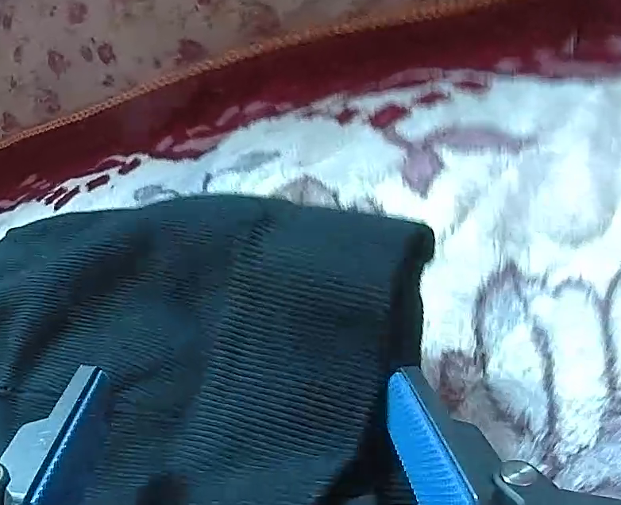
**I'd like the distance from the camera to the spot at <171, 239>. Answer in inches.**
Roughly 6.4 in

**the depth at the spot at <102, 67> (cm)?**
Roughly 43.6 cm

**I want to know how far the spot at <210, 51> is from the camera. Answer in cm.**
Roughly 40.8 cm

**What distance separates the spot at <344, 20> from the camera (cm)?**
Roughly 37.3 cm

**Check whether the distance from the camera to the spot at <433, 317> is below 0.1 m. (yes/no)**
No

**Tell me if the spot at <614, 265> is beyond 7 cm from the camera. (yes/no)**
Yes

